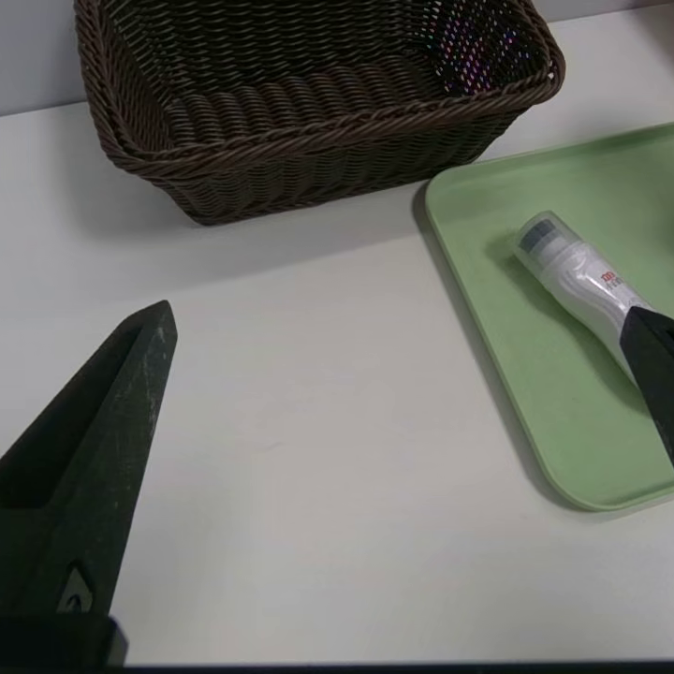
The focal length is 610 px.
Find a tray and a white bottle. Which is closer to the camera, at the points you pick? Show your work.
Tray: pixel (622, 183), depth ≈ 46.9 cm
White bottle: pixel (561, 258), depth ≈ 39.0 cm
Comparison: 39.0 < 46.9
Closer to the camera: white bottle
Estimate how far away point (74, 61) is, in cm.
47.9
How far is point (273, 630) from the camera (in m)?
0.314
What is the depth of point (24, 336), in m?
0.398
